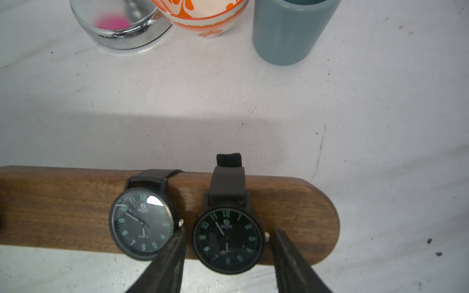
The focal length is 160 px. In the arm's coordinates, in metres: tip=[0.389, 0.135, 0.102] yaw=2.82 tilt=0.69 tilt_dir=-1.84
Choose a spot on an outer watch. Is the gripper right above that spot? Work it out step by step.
Outer watch: at (228, 240)
Spot straight below the gripper: (228, 240)
Offset right in the picture ~ 0.001 m
Offset up in the picture ~ 0.001 m
Picture right, in the arm's axes = (cos(yaw), sin(yaw)) = (cos(2.82), sin(2.82)) = (-0.949, 0.316)
Picture up, in the arm's axes = (-sin(yaw), cos(yaw)) = (-0.316, -0.949)
Move = offset right * picture right + offset up * picture up = 0.001 * (-0.949, 0.316) + 0.001 * (-0.316, -0.949) = (-0.001, -0.001) m
Goal = tip + move = (0.389, 0.135) + (-0.001, -0.001) = (0.388, 0.134) m
Length of the move = sqrt((-0.001)**2 + (-0.001)**2) = 0.001 m
Lined up (within 0.02 m)? 0.001 < 0.02, so yes
